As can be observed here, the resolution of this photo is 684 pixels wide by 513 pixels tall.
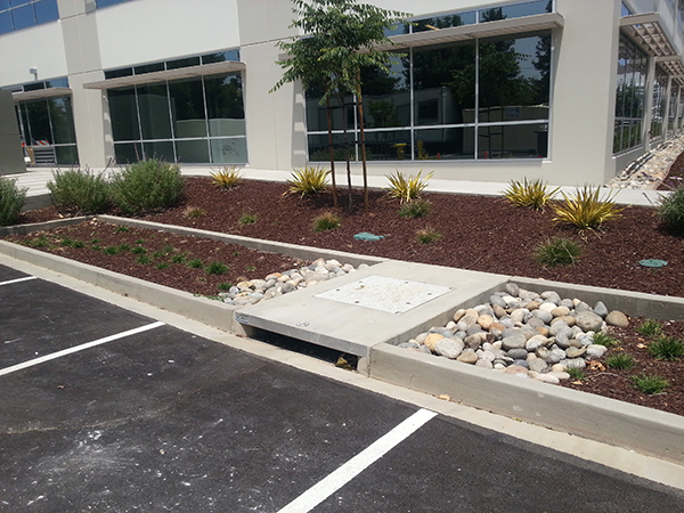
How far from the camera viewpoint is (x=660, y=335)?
18.0 feet

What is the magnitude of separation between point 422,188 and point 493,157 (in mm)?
2943

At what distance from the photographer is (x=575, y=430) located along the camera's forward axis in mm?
4125

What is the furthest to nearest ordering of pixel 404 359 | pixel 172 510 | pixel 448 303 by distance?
1. pixel 448 303
2. pixel 404 359
3. pixel 172 510

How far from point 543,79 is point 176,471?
11.8 metres

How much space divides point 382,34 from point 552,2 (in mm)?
4511

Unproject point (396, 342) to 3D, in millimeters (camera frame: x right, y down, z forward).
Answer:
(500, 794, 5398)

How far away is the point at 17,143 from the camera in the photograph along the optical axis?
21016 mm

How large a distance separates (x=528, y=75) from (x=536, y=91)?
397 mm

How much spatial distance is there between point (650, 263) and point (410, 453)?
16.0 ft

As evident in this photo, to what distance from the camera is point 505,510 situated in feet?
10.8

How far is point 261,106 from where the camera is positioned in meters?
17.4

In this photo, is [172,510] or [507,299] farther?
[507,299]

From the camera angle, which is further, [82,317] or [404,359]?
[82,317]

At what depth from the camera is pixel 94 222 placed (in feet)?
41.8

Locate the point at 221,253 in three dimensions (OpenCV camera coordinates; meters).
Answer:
(-1.96, -0.05, 9.52)

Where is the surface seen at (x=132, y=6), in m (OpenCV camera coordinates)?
(-7.27, -8.70, 20.34)

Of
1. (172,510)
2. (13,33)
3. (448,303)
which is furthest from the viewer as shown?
(13,33)

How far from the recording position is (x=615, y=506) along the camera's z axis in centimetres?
329

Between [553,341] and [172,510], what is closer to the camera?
[172,510]

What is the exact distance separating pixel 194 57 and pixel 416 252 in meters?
13.5

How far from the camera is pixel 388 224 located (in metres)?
10.2

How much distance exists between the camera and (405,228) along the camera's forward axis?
989 cm
